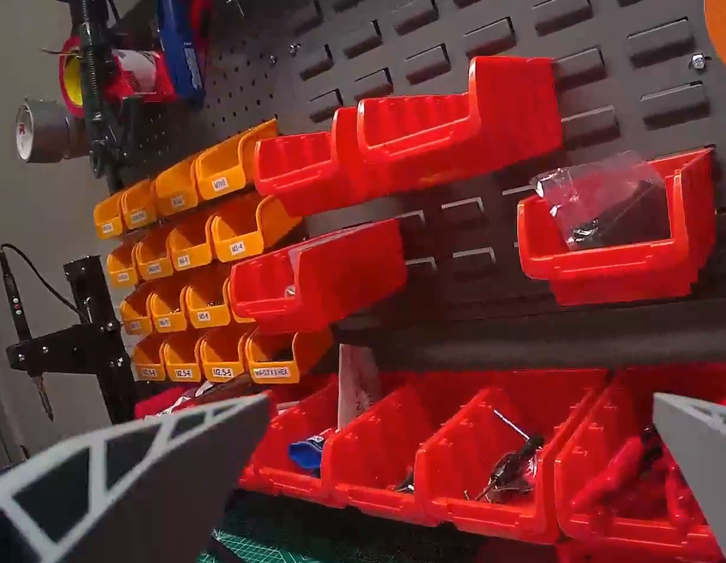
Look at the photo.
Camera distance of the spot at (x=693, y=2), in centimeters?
I'd estimate 37.4 centimetres.
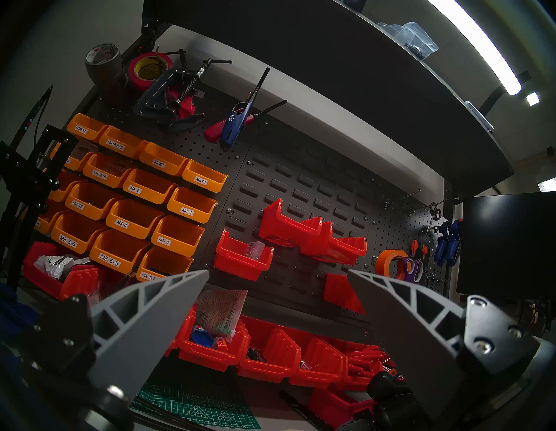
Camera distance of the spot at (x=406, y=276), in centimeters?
I'd estimate 57.6 centimetres.
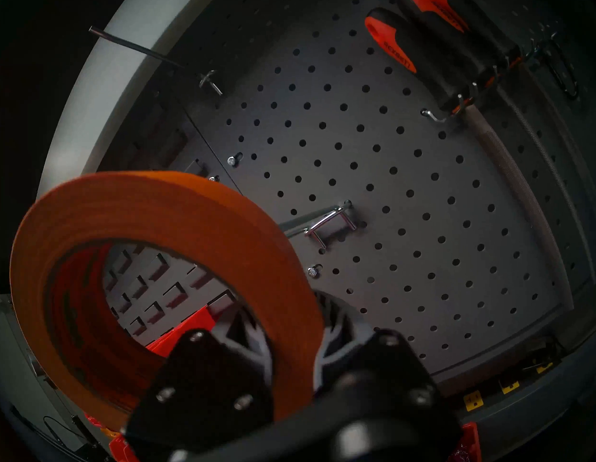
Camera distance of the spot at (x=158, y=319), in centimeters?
I'd estimate 35.7 centimetres.
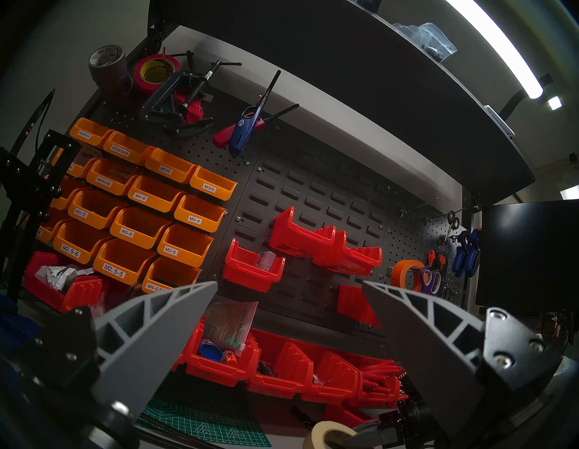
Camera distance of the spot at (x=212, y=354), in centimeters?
I'd estimate 34.2 centimetres.
